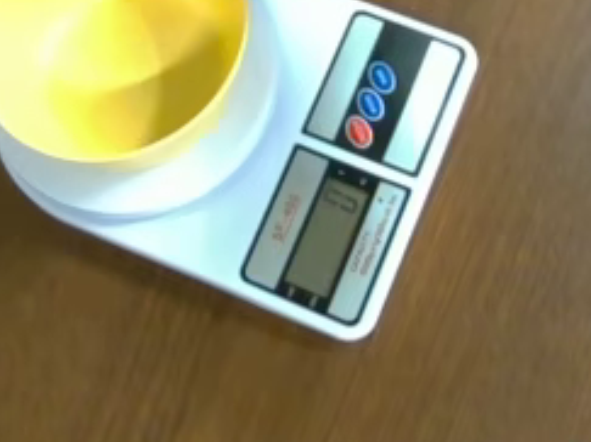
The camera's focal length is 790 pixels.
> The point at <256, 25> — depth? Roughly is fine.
It's 14 inches away.
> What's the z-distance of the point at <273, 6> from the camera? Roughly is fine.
Depth: 15 inches.
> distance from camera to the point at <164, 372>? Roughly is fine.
Estimated at 14 inches.
